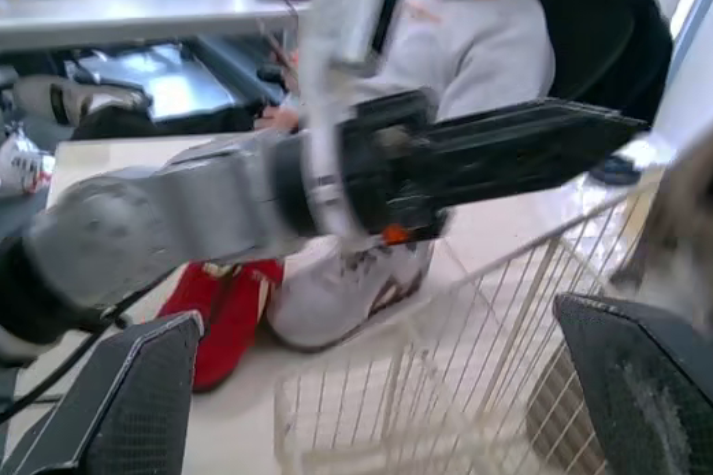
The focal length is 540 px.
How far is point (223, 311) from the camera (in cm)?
38.5
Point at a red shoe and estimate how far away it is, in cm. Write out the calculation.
Pixel: (230, 296)
Edge pixels: (176, 289), (254, 337)
Span in pixels = sqrt((254 - 176)^2 + (337 - 289)^2) = 92 px
Real span: about 6.9 cm
Depth = focal length * real span / span in pixels = 540 * 6.9 / 92 = 40.5 cm
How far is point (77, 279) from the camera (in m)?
0.24
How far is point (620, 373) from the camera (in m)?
0.08
